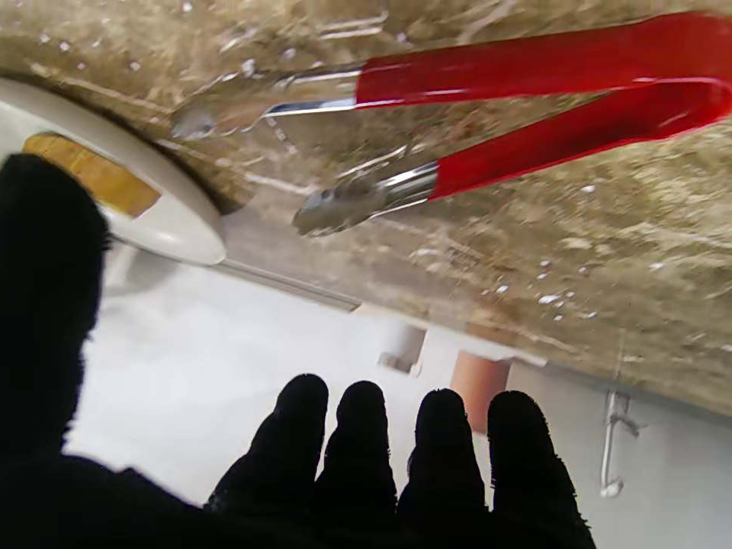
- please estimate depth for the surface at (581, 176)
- About 8.0 in
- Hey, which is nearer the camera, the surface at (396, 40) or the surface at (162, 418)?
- The surface at (396, 40)
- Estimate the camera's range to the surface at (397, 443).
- About 21.7 in
